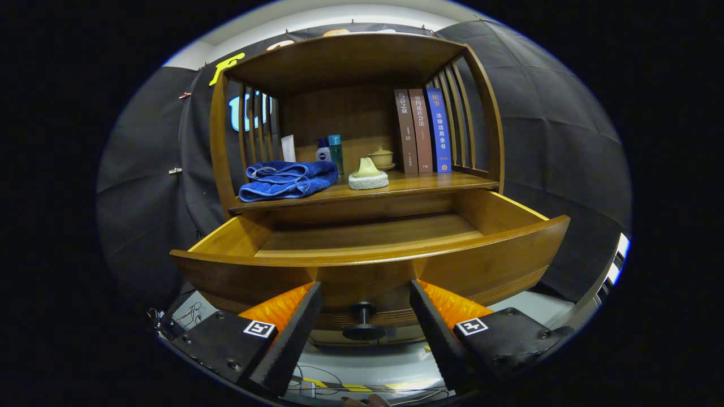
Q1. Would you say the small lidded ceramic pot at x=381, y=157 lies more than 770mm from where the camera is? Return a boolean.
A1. false

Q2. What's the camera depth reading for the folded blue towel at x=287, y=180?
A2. Depth: 325mm.

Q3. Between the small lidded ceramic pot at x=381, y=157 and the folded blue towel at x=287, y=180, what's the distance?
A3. Estimated: 283mm.

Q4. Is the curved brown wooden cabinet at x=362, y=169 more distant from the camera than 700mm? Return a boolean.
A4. false

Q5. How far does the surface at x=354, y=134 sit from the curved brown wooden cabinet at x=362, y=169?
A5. Roughly 324mm in a straight line.

